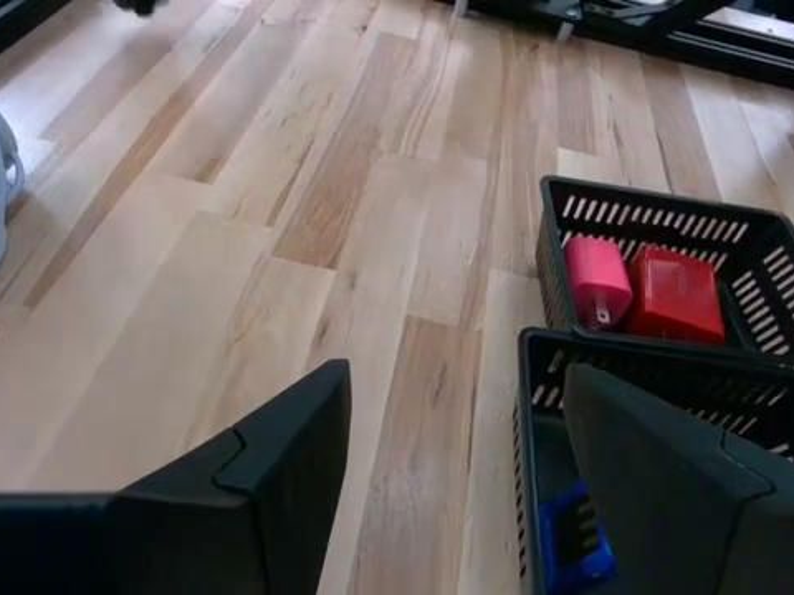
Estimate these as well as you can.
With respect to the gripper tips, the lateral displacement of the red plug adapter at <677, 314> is 0.137 m right.
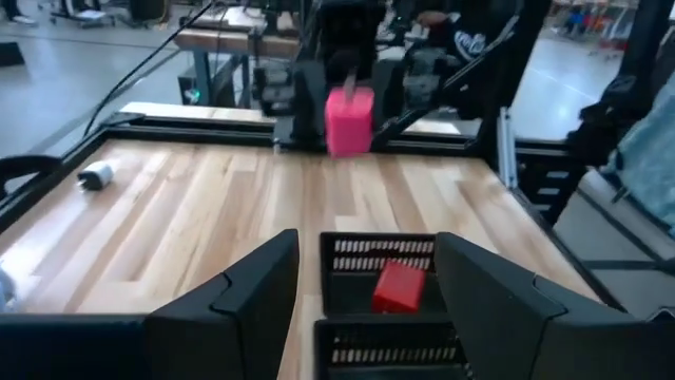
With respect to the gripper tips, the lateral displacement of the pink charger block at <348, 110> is 0.004 m left.
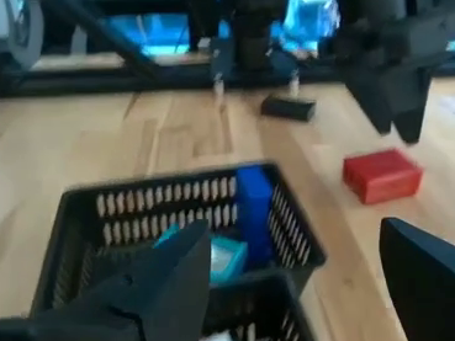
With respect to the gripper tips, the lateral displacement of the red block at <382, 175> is 0.089 m right.
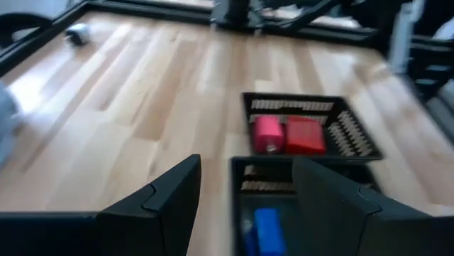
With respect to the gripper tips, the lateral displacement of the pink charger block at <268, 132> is 0.041 m right.
